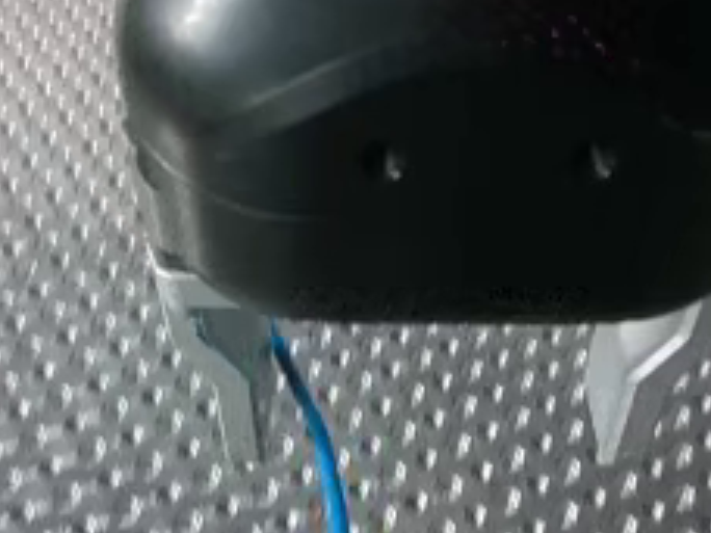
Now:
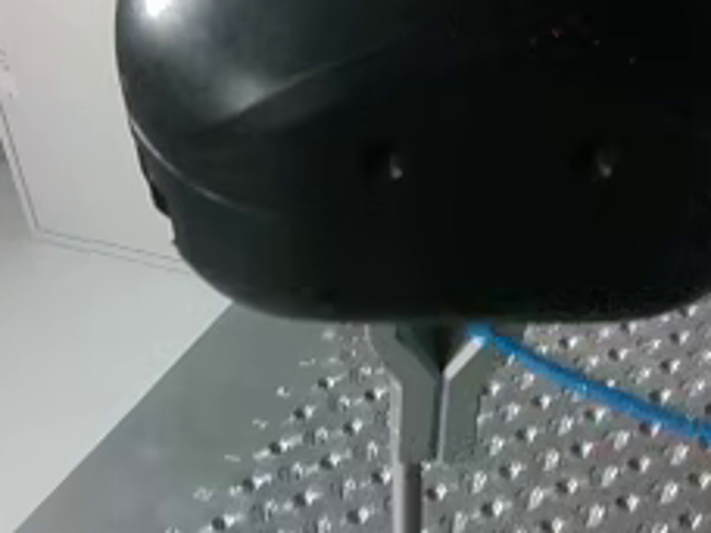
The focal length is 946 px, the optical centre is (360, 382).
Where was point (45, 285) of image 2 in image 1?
out of view
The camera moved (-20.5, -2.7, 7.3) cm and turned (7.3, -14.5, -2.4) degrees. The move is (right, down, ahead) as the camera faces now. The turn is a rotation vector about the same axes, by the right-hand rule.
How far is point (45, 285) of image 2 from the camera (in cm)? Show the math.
Match in image 1: out of view, so can't triangulate
Depth: about 169.0 cm
